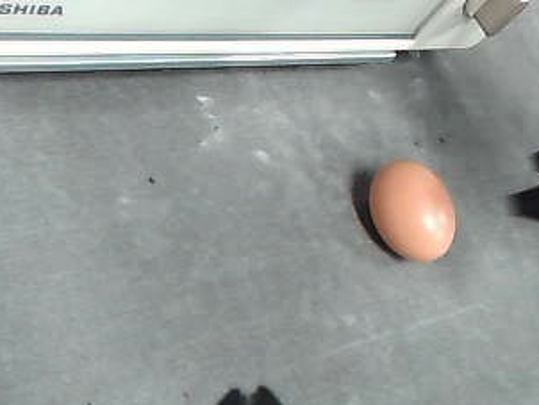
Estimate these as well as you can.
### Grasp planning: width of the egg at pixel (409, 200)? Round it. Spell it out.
five centimetres

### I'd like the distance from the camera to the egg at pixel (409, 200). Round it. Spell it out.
forty-five centimetres

